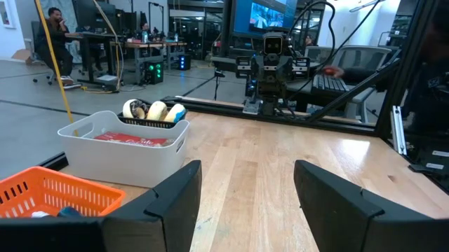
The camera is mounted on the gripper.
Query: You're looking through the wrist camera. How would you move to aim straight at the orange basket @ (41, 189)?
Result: left 26.8cm / down 13.1cm
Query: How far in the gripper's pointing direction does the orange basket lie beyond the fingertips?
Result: 16.6cm
